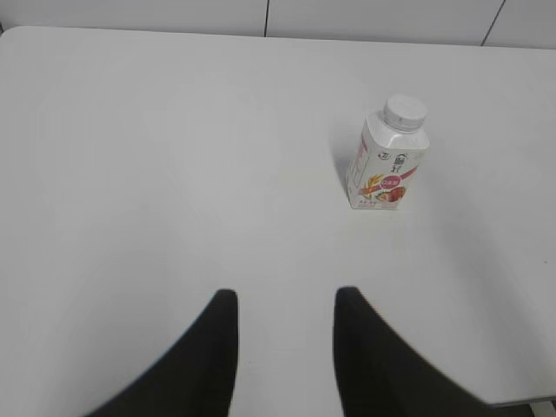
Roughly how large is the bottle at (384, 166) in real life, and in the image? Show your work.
Actual size ≈ 10.4 cm
Edges: (370, 209), (409, 96)
Size in the image = √((409 - 370)² + (209 - 96)²) = 120 px
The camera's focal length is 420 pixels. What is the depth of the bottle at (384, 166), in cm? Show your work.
Distance = focal length · actual size / size in the image = 420 · 10.4 / 120 = 36.4 cm
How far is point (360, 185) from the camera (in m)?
0.369
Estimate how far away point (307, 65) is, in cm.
56.4
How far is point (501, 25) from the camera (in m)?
0.653
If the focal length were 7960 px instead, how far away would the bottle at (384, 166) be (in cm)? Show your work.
Distance = focal length · actual size / size in the image = 7960 · 10.4 / 120 = 689.9 cm
